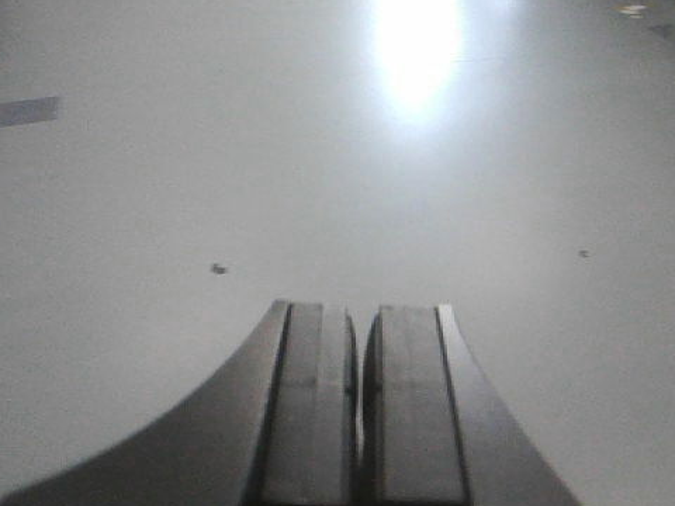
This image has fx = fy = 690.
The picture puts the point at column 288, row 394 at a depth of 0.10 m.
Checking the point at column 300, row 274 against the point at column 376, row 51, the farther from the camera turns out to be the point at column 376, row 51.
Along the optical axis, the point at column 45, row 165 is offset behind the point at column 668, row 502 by 0.62 m.
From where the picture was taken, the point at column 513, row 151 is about 1.78 m away.
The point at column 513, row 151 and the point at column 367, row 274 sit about 0.60 m from each other.
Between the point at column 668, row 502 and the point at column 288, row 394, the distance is 1.16 m.
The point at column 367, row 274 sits 1.44 m from the camera.
